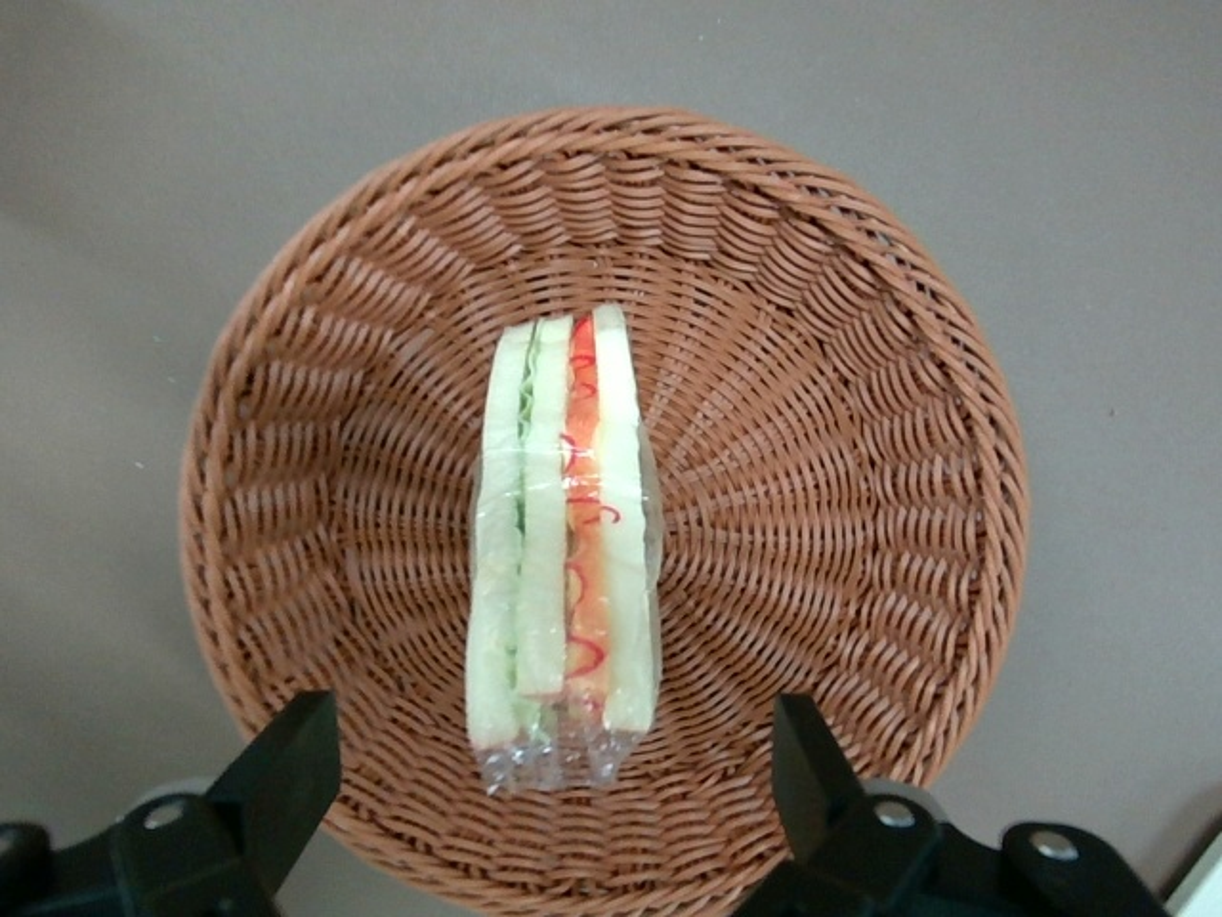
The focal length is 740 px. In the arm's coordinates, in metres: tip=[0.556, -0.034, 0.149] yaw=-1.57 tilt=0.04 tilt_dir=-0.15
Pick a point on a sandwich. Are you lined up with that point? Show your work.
Sandwich: pixel (562, 514)
Where the gripper would land: (567, 662)
Offset right in the picture ≈ -0.002 m
Offset up in the picture ≈ 0.032 m
Picture right, in the arm's axes = (cos(yaw), sin(yaw)) = (cos(-1.57), sin(-1.57)) = (0.001, -1.000)
Picture up, in the arm's axes = (-sin(yaw), cos(yaw)) = (1.000, 0.001)
Move = offset right × picture right + offset up × picture up = -0.002 × (0.001, -1.000) + 0.032 × (1.000, 0.001) = (0.032, 0.002) m
Target = tip + move = (0.556, -0.034) + (0.032, 0.002) = (0.588, -0.032) m
Length of the move = √(0.032² + 0.002²) = 0.032 m
Lined up (within 0.02 m)? 0.032 ≥ 0.02, so no
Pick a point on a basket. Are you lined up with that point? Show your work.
Basket: pixel (820, 478)
Where the gripper would land: (567, 662)
Offset right in the picture ≈ 0.094 m
Offset up in the picture ≈ 0.031 m
Picture right, in the arm's axes = (cos(yaw), sin(yaw)) = (cos(-1.57), sin(-1.57)) = (0.001, -1.000)
Picture up, in the arm's axes = (-sin(yaw), cos(yaw)) = (1.000, 0.001)
Move = offset right × picture right + offset up × picture up = 0.094 × (0.001, -1.000) + 0.031 × (1.000, 0.001) = (0.031, -0.094) m
Target = tip + move = (0.556, -0.034) + (0.031, -0.094) = (0.587, -0.128) m
Length of the move = √(0.031² + (-0.094)²) = 0.099 m
Lined up (within 0.02 m)? 0.099 ≥ 0.02, so no
